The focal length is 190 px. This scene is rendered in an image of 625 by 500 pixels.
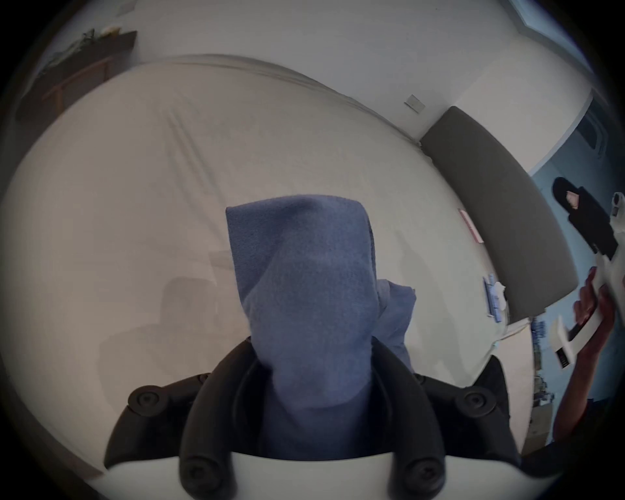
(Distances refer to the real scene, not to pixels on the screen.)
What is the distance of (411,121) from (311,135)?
131.6cm

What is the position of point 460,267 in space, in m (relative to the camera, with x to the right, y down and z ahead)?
(0.422, 0.047, 0.421)

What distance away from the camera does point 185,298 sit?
0.14m

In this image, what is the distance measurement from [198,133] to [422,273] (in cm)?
47.3

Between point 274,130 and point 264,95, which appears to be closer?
point 274,130

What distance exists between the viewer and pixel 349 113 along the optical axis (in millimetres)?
661

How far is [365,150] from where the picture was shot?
0.48 meters

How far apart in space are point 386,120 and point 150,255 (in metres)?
1.50

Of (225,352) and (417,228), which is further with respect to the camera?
(417,228)

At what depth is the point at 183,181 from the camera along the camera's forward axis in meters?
0.18

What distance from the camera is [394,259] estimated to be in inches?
11.25

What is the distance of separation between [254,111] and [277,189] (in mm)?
270

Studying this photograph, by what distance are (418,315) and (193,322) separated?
30.0 cm

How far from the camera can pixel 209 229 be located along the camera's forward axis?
6.90 inches

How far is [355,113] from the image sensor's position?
2.340ft

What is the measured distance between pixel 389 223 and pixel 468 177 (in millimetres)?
1112

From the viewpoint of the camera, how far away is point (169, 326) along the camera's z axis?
0.12 meters

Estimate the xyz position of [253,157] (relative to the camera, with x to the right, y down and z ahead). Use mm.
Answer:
(-93, -146, 256)

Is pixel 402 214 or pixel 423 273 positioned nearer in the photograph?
pixel 423 273

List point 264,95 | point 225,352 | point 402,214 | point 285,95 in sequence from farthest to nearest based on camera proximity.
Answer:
point 285,95 > point 264,95 > point 402,214 > point 225,352

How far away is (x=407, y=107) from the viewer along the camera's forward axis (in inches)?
39.48

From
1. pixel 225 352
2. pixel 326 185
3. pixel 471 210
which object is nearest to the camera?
pixel 225 352

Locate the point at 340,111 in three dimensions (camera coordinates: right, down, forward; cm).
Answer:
(11.4, -57.8, 62.1)
